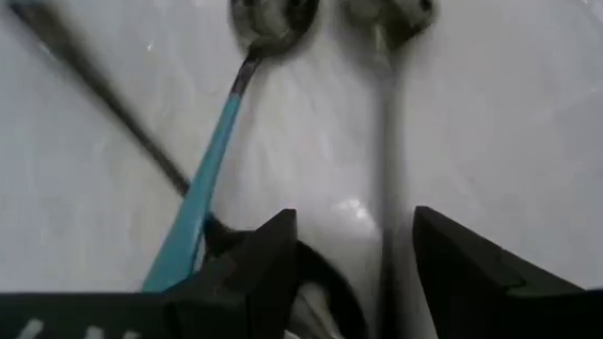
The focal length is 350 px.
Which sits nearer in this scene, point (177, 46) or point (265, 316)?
point (265, 316)

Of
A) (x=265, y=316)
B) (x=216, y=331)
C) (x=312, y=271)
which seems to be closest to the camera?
(x=216, y=331)

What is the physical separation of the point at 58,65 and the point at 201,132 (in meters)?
0.069

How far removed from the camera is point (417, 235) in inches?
3.79

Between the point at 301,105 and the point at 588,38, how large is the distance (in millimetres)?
125

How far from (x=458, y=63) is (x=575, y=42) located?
0.052 metres

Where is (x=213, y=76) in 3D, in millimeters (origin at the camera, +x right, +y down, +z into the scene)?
(-35, -37, 138)

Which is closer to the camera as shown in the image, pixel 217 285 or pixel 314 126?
pixel 217 285

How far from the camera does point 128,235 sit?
12.4cm

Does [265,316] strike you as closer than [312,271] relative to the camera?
Yes

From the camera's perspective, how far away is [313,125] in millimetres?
133

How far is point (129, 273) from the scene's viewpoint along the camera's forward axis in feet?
0.393

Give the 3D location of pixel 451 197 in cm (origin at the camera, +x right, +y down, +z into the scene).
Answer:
(5.5, 1.0, 12.3)

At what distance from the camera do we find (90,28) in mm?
148

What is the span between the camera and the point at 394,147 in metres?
0.130

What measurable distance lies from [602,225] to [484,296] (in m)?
0.089

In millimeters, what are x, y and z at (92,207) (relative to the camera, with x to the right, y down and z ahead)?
(-76, 14, 128)

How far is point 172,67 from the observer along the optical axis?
14.1 centimetres

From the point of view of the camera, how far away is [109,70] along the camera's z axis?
0.142 metres

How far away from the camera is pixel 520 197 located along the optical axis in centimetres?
12.1

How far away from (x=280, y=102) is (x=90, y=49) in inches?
3.26

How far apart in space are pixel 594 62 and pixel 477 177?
74mm

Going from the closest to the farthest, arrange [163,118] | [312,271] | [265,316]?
[265,316]
[312,271]
[163,118]
